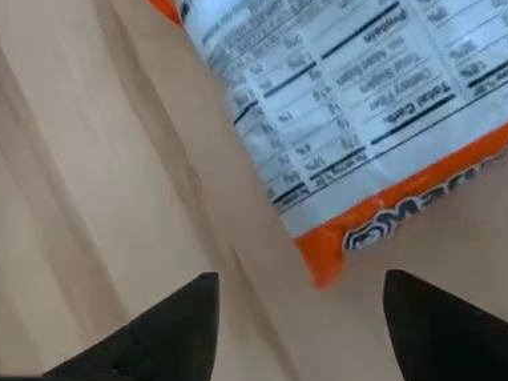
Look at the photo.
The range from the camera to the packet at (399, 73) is 3.4 inches.
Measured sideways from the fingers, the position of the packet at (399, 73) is 0.7 inches to the right.
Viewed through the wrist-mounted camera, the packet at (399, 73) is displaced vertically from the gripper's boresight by 2.0 inches up.
